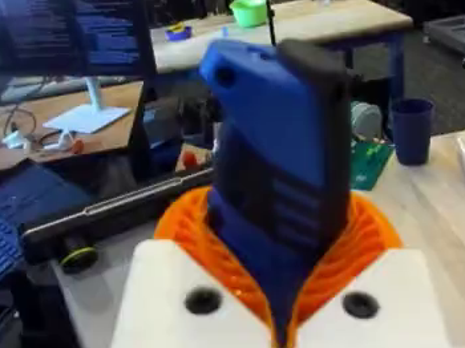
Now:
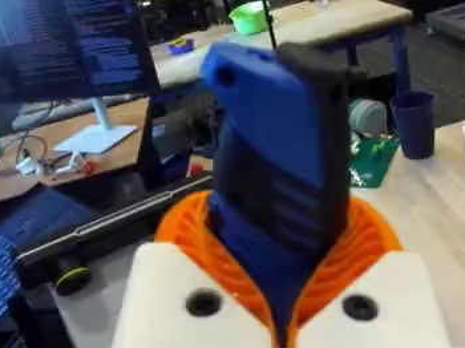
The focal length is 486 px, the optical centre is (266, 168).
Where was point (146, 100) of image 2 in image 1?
[140, 83]
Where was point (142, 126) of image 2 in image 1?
[135, 110]
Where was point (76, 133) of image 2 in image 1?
[67, 111]
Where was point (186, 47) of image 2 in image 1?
[184, 34]
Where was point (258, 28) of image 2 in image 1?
[258, 21]
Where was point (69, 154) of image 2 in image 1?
[59, 132]
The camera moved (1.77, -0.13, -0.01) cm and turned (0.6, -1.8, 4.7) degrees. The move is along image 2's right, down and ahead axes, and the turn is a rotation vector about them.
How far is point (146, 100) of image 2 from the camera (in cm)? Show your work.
In image 1: (140, 83)
Lens distortion: small
Without the rotation = (140, 83) rotated by (-0.6, 1.8, -4.7) degrees = (150, 99)
Parallax in x = 150 - 146 = 4 px, too small to triangulate
Depth ≈ 188.5 cm
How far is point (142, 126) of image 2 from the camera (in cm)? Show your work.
In image 1: (135, 110)
Lens distortion: small
Without the rotation = (135, 110) rotated by (-0.6, 1.8, -4.7) degrees = (147, 126)
Parallax in x = 147 - 142 = 5 px, too small to triangulate
Depth ≈ 165.0 cm
